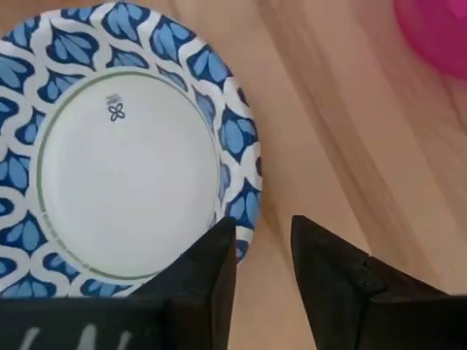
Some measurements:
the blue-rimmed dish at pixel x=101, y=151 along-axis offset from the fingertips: 101 mm.
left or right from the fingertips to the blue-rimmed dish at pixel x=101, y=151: Left.
